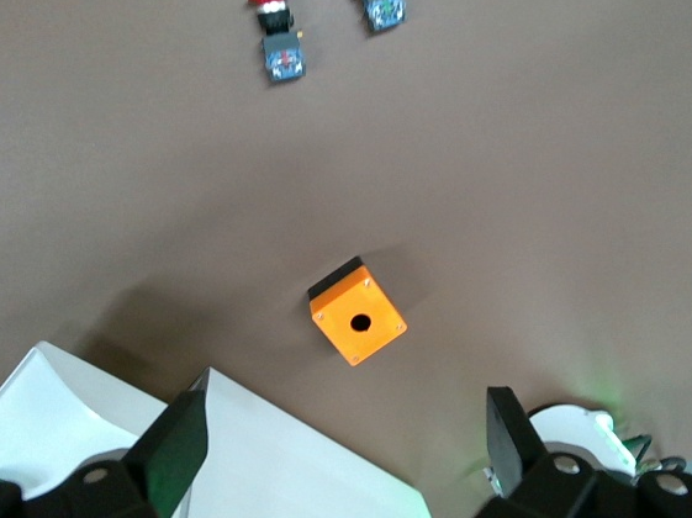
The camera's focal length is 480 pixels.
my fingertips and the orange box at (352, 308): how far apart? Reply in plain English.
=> About 32.5 centimeters.
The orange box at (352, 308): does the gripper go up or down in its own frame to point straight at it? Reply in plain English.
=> Go down.
